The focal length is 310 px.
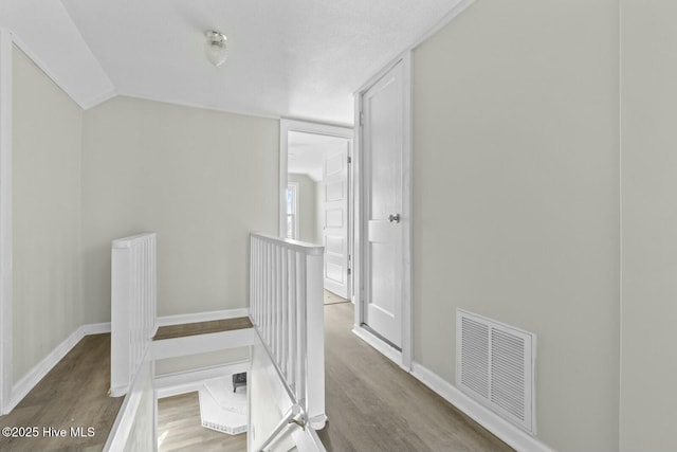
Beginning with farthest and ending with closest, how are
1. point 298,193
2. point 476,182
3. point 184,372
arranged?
1. point 298,193
2. point 184,372
3. point 476,182

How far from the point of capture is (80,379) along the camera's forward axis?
1911mm

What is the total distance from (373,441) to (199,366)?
189cm

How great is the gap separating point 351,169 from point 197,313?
2.31 m

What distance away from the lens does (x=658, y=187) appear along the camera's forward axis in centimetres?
92

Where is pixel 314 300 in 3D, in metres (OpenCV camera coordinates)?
(-0.12, 0.37, 1.52)

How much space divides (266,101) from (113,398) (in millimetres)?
2505

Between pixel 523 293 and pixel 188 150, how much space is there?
9.61 feet

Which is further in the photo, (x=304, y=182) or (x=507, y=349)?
(x=304, y=182)

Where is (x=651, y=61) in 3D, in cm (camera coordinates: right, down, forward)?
(95, -50, 93)

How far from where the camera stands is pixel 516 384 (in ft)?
4.45

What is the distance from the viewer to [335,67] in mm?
2287

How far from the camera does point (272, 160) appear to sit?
128 inches

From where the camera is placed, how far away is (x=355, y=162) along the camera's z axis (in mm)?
2662

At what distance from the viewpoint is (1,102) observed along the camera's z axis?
153cm

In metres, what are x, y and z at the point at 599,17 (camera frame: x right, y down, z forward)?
(0.92, -0.73, 1.08)

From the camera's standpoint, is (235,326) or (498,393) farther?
(235,326)

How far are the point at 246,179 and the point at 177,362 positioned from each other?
1793mm

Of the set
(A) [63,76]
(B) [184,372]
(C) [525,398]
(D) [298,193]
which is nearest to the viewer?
(C) [525,398]

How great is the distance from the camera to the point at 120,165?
8.85 feet

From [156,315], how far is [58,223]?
1079 mm

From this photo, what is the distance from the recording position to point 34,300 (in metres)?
1.85

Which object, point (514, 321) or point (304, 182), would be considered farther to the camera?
point (304, 182)
